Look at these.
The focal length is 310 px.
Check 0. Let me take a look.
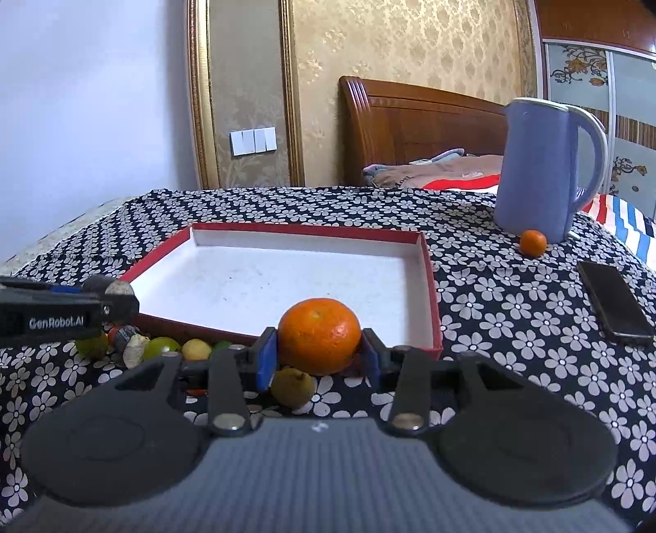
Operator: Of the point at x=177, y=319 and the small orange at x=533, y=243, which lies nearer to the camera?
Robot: The point at x=177, y=319
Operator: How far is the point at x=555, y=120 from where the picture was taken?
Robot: 32.9 cm
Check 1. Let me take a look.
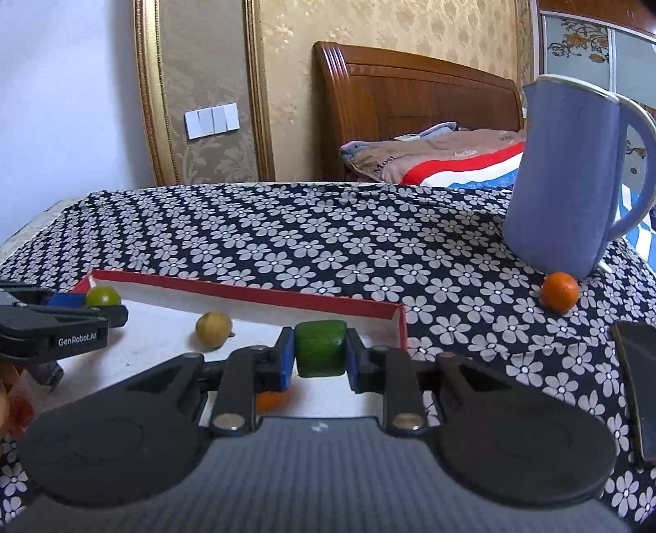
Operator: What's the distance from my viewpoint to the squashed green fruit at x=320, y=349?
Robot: 12.6 cm
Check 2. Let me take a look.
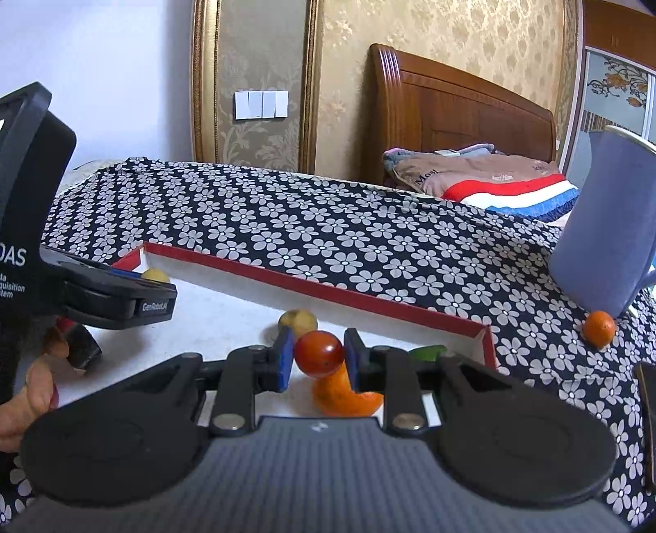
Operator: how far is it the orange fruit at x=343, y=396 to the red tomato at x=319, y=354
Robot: 5.1 cm
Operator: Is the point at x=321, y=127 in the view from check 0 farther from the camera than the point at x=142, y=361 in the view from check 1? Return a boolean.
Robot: True
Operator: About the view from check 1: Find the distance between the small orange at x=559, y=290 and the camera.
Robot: 23.2 cm
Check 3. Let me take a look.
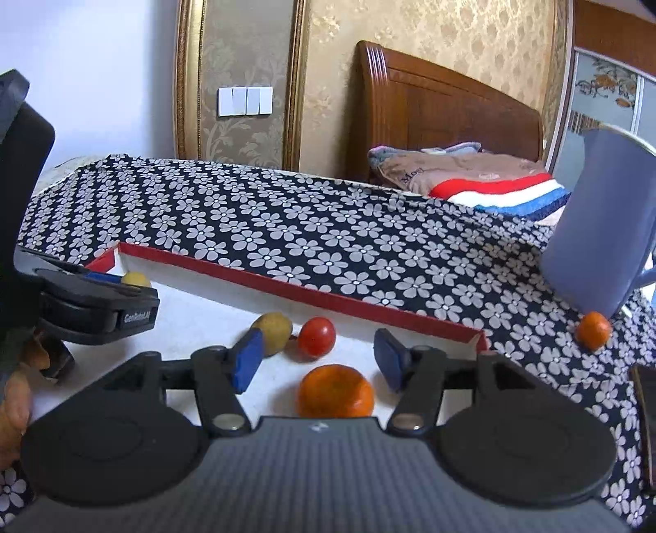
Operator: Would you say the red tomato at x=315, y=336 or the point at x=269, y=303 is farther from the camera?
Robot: The point at x=269, y=303
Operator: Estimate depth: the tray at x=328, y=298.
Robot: 21.3 cm
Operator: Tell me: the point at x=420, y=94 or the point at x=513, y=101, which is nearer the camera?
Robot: The point at x=420, y=94
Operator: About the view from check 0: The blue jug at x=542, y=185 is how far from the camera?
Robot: 38.2 cm
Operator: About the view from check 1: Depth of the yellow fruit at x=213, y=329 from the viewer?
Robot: 21.8 cm
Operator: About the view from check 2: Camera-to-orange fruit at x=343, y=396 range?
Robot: 16.2 cm
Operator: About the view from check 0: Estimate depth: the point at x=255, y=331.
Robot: 26.7 cm
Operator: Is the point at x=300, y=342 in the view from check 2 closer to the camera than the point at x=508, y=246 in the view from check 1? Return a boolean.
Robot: True
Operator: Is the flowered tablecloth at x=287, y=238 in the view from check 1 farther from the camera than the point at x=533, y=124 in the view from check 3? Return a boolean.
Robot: False
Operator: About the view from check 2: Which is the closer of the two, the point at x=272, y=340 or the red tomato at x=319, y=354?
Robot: The red tomato at x=319, y=354
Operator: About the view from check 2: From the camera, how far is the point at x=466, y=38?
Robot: 107.7 cm
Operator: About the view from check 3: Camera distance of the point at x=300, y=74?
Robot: 86.1 cm
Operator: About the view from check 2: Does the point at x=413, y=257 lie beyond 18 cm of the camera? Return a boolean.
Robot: True
